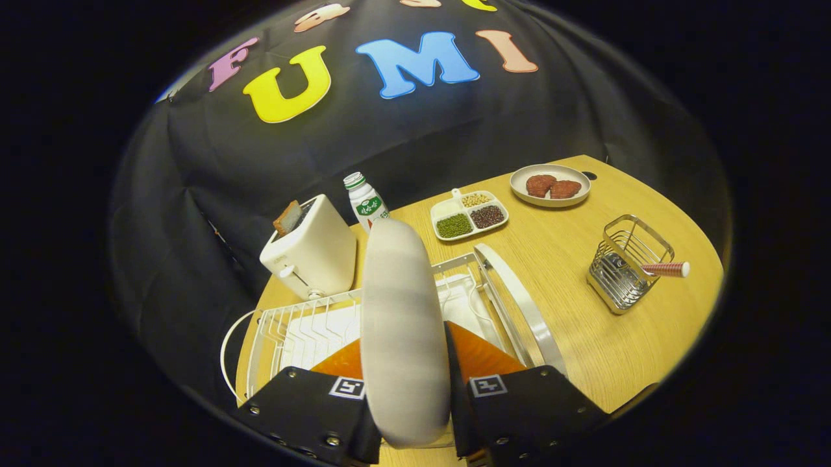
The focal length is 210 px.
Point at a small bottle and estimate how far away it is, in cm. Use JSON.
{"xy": [365, 200], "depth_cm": 34.2}
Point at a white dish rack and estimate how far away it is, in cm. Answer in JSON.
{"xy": [307, 329], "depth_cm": 30.5}
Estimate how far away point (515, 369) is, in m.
0.075
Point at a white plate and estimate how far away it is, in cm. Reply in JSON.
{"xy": [541, 169], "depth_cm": 47.7}
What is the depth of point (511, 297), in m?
0.266
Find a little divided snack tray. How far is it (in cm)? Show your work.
Pixel: (451, 208)
Endpoints: (431, 222), (499, 200)
Apparent size = √((499 - 431)² + (222 - 200)²) = 71 px
Physical size ≈ 16.2 cm
Distance from the camera = focal length · physical size / apparent size = 210 · 16.2 / 71 = 47.9 cm
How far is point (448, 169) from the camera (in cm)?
64.9
